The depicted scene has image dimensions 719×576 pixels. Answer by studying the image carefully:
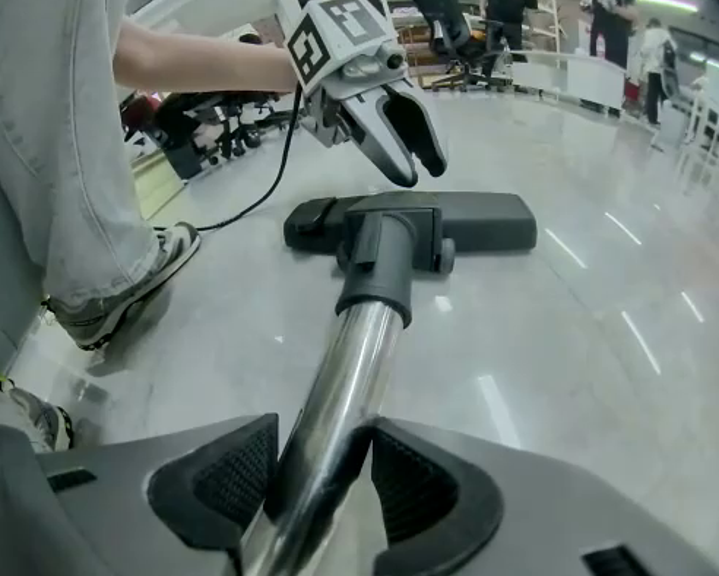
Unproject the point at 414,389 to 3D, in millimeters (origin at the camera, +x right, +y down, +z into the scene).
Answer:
(35, 62, 127)

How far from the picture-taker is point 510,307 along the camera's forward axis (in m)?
0.153

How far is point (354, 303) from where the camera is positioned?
0.113 m

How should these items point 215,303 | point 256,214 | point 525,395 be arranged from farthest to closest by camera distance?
point 256,214
point 215,303
point 525,395

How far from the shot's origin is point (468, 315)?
0.156m

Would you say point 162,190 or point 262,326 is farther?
point 162,190

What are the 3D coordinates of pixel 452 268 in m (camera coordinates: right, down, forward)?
(0.078, -0.017, 0.183)

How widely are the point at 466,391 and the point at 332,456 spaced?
0.296 ft

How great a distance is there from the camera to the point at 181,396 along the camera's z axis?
143 millimetres

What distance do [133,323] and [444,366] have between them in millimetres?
415

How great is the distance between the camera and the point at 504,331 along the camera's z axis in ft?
0.466

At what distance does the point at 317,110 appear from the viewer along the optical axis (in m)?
0.193

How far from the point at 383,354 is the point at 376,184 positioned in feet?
0.987

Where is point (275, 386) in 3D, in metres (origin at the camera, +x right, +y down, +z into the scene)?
(-0.060, 0.071, 0.142)

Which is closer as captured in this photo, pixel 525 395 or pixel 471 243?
pixel 525 395

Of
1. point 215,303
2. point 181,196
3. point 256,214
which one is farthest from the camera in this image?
point 181,196

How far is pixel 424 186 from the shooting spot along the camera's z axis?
0.304 m

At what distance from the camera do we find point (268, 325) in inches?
7.17

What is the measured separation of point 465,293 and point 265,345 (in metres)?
0.168

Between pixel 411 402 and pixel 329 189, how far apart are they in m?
0.344

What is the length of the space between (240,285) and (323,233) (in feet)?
0.371

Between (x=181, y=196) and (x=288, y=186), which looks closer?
(x=288, y=186)

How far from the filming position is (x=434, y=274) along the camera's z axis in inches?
7.42
